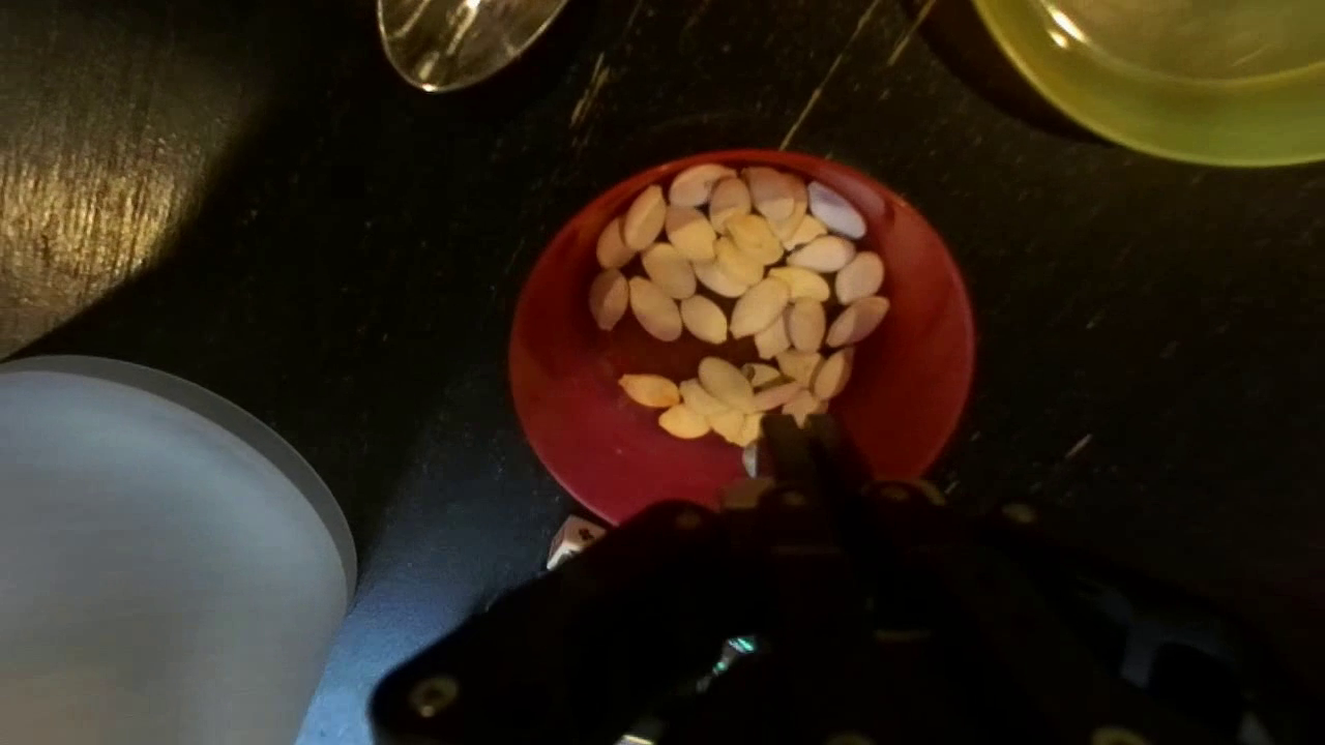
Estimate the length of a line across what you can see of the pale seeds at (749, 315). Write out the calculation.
Real span: about 2.2 cm
Endpoints: (730, 333), (785, 283)
Span in the image = sqrt((785 - 730)^2 + (333 - 283)^2) = 74 px
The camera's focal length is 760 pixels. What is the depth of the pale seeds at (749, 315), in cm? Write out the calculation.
Distance from the camera = focal length * real span / span in the image = 760 * 2.2 / 74 = 22.6 cm
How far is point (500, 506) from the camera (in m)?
0.279
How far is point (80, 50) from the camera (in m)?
0.202
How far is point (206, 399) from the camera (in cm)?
25.2
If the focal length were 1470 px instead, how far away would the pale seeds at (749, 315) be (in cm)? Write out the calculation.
Distance from the camera = focal length * real span / span in the image = 1470 * 2.2 / 74 = 43.7 cm
